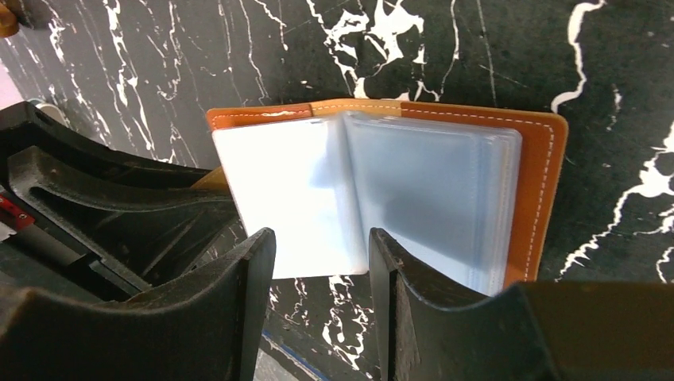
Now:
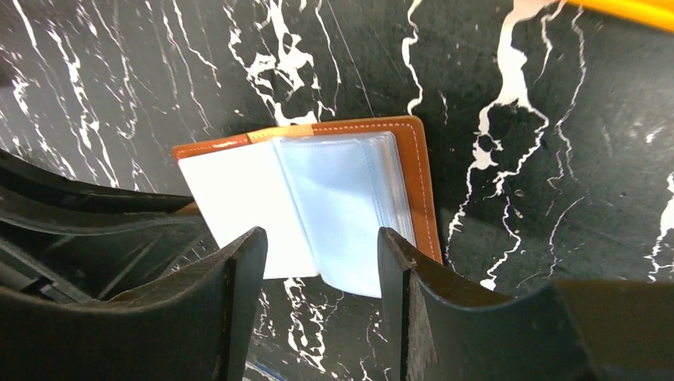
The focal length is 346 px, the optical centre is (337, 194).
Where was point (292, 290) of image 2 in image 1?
[337, 286]
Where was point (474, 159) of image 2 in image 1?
[639, 182]
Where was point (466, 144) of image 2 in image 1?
[633, 161]
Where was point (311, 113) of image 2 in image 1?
[405, 95]
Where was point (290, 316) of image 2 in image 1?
[329, 311]
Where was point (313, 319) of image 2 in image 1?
[356, 320]
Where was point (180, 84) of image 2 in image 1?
[236, 42]
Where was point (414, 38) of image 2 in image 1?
[597, 4]
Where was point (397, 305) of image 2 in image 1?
on the gripper
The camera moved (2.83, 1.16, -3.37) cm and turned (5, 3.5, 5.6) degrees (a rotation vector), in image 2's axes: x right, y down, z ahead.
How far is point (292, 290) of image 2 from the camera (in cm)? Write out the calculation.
In image 1: (337, 286)
Lens distortion: small
Corrected for the turn = (337, 286) rotated by (-5, -3.5, -5.6) degrees = (326, 320)
Parallax in x = 326 - 292 = 34 px
Pixels from centre = 326 - 337 = -11 px
Depth = (focal length * move right - pixels from centre * move ahead) / parallax = (346 * 2.83 - (-11) * (-3.37)) / 34 = (979.18 - 37.07) / 34 = 942.11 / 34 = 27.7 cm
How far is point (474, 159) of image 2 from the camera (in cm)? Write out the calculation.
In image 1: (639, 182)
Lens distortion: small
Corrected for the turn = (639, 182) rotated by (-5, -3.5, -5.6) degrees = (602, 185)
Parallax in x = 602 - 474 = 128 px
Pixels from centre = 602 - 337 = 265 px
Depth = (focal length * move right - pixels from centre * move ahead) / parallax = (346 * 2.83 - 265 * (-3.37)) / 128 = (979.18 - (-893.05)) / 128 = 1872.23 / 128 = 14.6 cm
